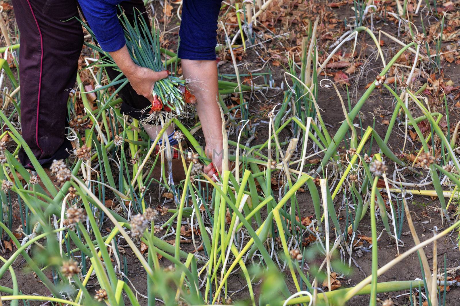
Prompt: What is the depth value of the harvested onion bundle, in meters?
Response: Approx. 1.8m.

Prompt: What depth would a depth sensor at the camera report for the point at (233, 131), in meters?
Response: Approx. 2.0m.

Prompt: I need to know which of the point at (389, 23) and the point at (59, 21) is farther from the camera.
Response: The point at (389, 23).

